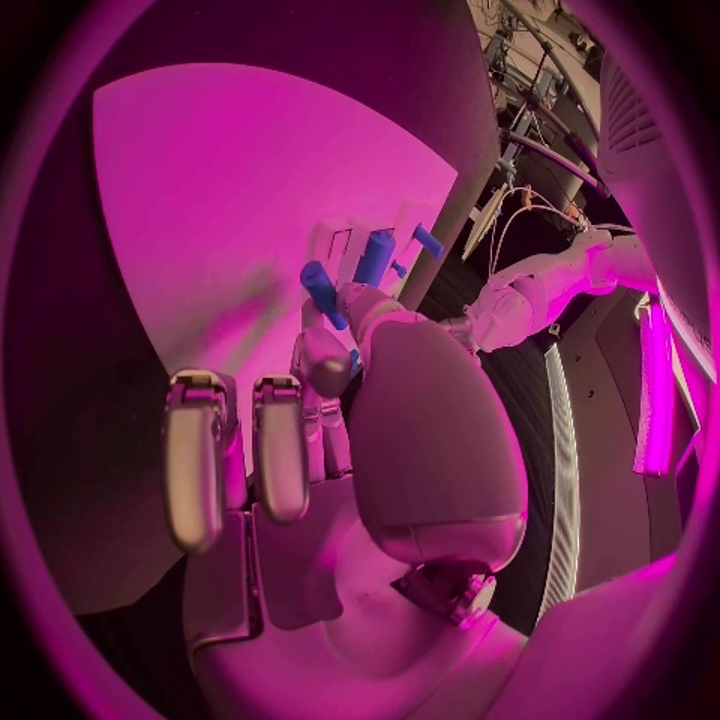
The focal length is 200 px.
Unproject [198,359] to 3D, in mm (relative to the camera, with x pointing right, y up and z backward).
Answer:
(-96, 0, -103)

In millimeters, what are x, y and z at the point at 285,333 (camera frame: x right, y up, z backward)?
(-59, 17, -168)

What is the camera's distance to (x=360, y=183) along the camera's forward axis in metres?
0.125

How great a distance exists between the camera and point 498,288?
12.23 inches

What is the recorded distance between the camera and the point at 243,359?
0.141m

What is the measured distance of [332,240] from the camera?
125mm

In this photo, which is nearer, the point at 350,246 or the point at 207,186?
the point at 207,186

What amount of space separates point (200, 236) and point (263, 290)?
0.053 m

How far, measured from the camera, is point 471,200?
444 mm

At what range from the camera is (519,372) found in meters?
1.705

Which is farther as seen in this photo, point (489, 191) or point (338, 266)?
point (489, 191)

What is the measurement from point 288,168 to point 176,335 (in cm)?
9.0

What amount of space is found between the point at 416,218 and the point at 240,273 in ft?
0.716

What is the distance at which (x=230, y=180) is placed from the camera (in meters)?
0.064

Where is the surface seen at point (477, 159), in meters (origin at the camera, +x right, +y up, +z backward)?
(0.242, 0.313, -0.280)

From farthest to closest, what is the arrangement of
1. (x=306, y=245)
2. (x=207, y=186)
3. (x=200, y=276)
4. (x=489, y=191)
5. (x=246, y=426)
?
(x=489, y=191) → (x=246, y=426) → (x=306, y=245) → (x=200, y=276) → (x=207, y=186)

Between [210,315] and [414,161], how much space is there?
19.7cm

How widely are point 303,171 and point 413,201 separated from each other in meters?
0.155

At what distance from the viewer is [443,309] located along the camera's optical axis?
148.9 centimetres

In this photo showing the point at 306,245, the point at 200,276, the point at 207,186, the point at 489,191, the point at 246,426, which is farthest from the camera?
the point at 489,191

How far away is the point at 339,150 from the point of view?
0.095 m

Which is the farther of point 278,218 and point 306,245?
point 306,245

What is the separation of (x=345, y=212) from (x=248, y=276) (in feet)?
0.257
